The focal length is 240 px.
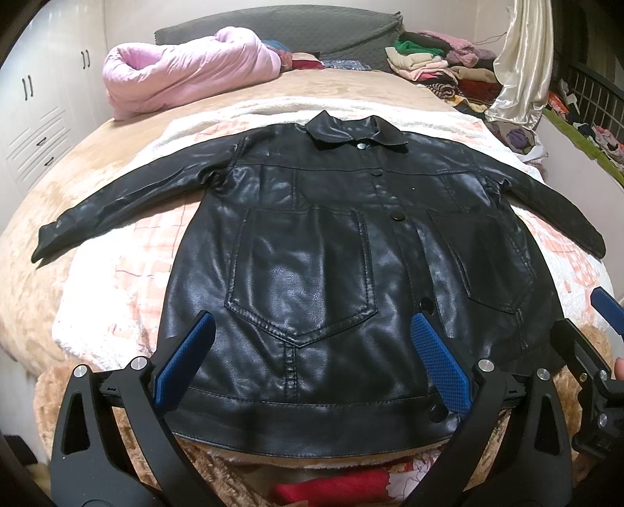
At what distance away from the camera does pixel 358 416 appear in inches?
5.34

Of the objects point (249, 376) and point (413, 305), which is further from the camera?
point (413, 305)

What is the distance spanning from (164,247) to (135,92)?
0.947 meters

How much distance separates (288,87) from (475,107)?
1.430 meters

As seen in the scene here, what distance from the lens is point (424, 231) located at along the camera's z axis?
25.1cm

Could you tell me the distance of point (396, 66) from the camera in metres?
1.402

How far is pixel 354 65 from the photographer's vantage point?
4.858 ft

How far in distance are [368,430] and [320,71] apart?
5.603 feet

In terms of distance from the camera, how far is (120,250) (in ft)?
0.755

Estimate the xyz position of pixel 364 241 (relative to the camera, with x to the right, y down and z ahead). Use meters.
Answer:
(0.053, -0.007, 0.238)

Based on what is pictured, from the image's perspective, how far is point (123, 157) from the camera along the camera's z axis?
452 millimetres

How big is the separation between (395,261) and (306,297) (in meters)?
0.094

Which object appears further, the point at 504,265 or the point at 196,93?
the point at 196,93

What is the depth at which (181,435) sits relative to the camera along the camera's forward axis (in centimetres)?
11.4

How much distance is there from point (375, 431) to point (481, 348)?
0.406 feet

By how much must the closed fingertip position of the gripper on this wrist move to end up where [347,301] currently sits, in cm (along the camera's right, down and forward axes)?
(3.0, 0.9, 6.6)

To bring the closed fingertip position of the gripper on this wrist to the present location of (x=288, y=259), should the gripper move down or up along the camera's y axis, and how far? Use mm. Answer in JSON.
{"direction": "up", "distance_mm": 25}

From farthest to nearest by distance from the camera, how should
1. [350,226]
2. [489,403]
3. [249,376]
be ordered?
[350,226]
[249,376]
[489,403]

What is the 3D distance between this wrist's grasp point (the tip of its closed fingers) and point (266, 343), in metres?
0.064

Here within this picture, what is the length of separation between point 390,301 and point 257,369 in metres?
0.123

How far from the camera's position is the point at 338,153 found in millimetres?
387

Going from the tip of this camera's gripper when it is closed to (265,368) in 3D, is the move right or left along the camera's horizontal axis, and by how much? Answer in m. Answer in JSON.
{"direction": "left", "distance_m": 0.034}

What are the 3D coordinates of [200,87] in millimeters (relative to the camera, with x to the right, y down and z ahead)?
(-469, -680, 764)

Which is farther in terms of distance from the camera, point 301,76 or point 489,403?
point 301,76

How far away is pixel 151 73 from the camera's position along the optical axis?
591 millimetres

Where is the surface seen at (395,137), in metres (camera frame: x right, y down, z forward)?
(0.166, -0.220, 0.421)

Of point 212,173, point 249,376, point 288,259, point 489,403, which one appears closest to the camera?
point 489,403
